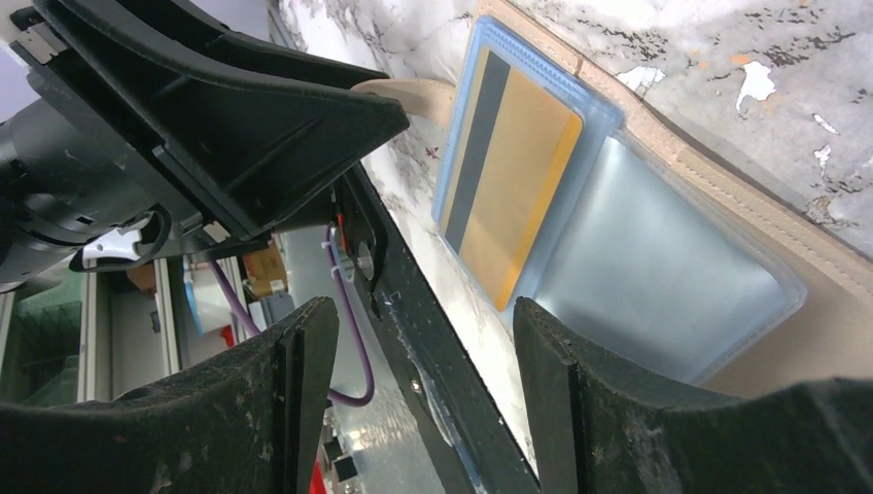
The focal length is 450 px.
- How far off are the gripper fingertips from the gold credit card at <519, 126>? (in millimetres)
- About 67 millimetres
